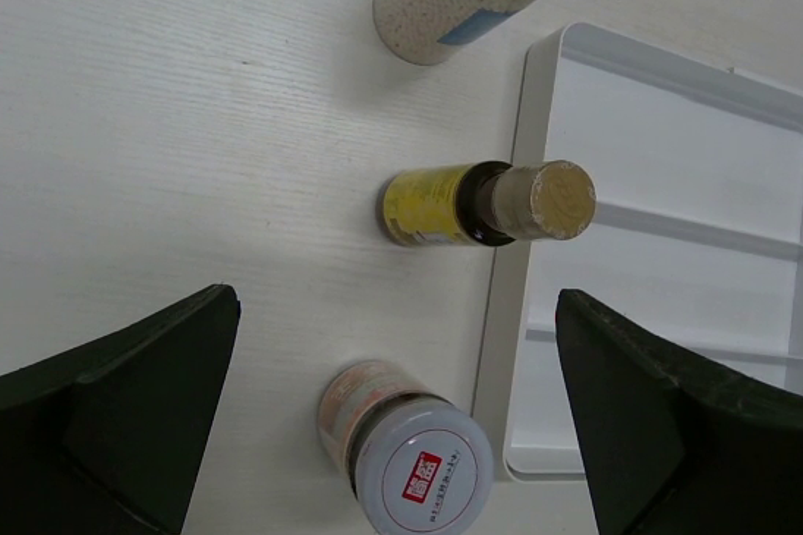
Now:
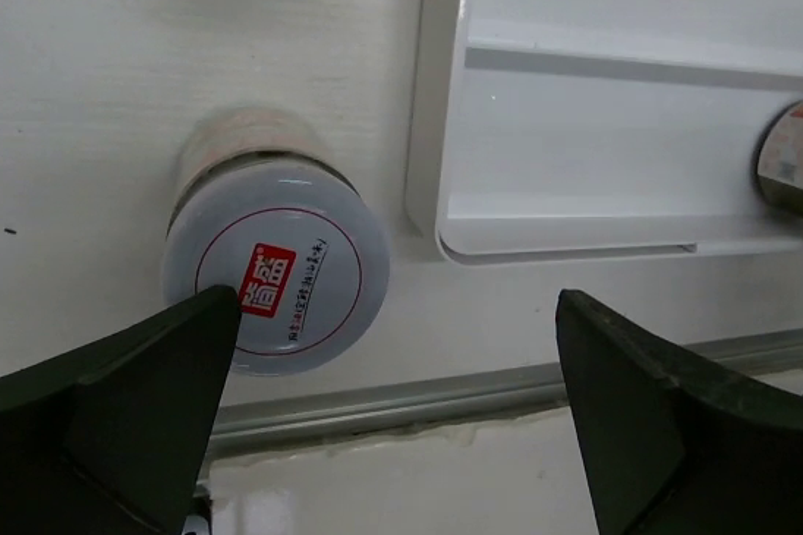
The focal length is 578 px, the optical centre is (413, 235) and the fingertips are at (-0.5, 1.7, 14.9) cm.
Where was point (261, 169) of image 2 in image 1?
[418, 403]
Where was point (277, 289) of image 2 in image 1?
[428, 483]
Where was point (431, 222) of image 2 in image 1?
[500, 447]
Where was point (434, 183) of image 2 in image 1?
[502, 418]
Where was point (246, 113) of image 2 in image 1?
[374, 365]
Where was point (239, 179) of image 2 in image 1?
[412, 411]
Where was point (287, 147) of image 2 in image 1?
[423, 390]
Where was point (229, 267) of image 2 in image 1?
[403, 468]
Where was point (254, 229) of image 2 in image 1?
[419, 443]
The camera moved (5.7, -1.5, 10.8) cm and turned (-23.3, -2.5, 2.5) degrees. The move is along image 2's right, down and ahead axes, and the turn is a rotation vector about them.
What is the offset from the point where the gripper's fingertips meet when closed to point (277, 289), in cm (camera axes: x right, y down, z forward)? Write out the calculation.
Match in image 1: (428, 483)
Lens distortion: small
Without the rotation = (428, 483) rotated by (23.3, 2.5, -2.5) degrees = (456, 233)
Parallax in x = 456 - 277 = 179 px
Pixels from centre = 456 - 413 = 43 px
Depth = (focal length * move right - pixels from centre * move ahead) / parallax = (578 * 5.7 - 43 * 10.8) / 179 = (3294.6 - 464.4) / 179 = 2830.2 / 179 = 15.8 cm
Right of the camera = (x - centre x) * depth / focal length = (277 - 413) * 15.8 / 578 = -3.7 cm
Down from the camera = (y - centre y) * depth / focal length = (289 - 235) * 15.8 / 578 = 1.5 cm
From the fingertips = (right, down, depth) - fingertips = (-3.7, 1.5, 15.8) - (-0.5, 1.7, 14.9) = (-3.2, -0.2, 0.9) cm
Would closing now pinch that exact spot? maybe
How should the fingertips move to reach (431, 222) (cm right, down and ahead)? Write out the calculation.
Match in image 1: (500, 447)
Lens distortion: small
Without the rotation = (500, 447) rotated by (23.3, 2.5, -2.5) degrees = (524, 200)
Parallax in x = 524 - 431 = 93 px
Pixels from centre = 524 - 413 = 111 px
Depth = (focal length * move right - pixels from centre * move ahead) / parallax = (578 * 5.7 - 111 * 10.8) / 93 = (3294.6 - 1198.8) / 93 = 2095.8 / 93 = 22.5 cm
Right of the camera = (x - centre x) * depth / focal length = (431 - 413) * 22.5 / 578 = 0.7 cm
Down from the camera = (y - centre y) * depth / focal length = (222 - 235) * 22.5 / 578 = -0.5 cm
From the fingertips = (right, down, depth) - fingertips = (0.7, -0.5, 22.5) - (-0.5, 1.7, 14.9) = (1.2, -2.2, 7.6) cm
Would closing now pinch that exact spot? no
